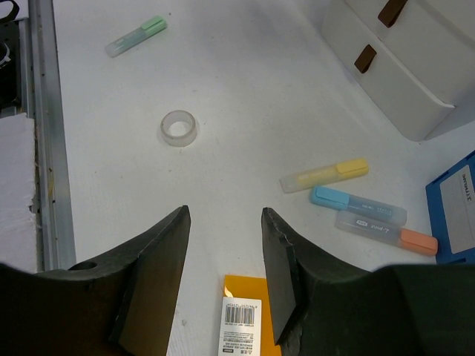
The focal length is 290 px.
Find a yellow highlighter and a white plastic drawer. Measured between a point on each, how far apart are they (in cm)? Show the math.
Yellow highlighter: at (353, 168), depth ~ 37.9 cm
White plastic drawer: at (414, 110), depth ~ 38.6 cm
Offset across the image ~ 11.6 cm
Depth offset = 38.6 - 37.9 = 0.7 cm
Distance = sqrt(offset across the image**2 + depth offset**2) = sqrt(11.6**2 + 0.7**2) = 11.6 cm
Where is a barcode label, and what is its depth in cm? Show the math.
Location: (236, 314)
Edge pixels: (226, 314), (254, 316)
Apparent size = sqrt((254 - 226)**2 + (316 - 314)**2) = 28 px
Actual size ~ 3.0 cm
Depth = focal length * actual size / apparent size = 290 * 3.0 / 28 = 31.1 cm
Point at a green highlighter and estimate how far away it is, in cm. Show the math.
Location: (156, 25)
Edge pixels: (107, 52), (165, 20)
Apparent size = sqrt((165 - 107)**2 + (52 - 20)**2) = 66 px
Actual size ~ 11.7 cm
Depth = focal length * actual size / apparent size = 290 * 11.7 / 66 = 51.4 cm
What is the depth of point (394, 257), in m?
0.343
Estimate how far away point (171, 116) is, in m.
0.421
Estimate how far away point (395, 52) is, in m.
0.391
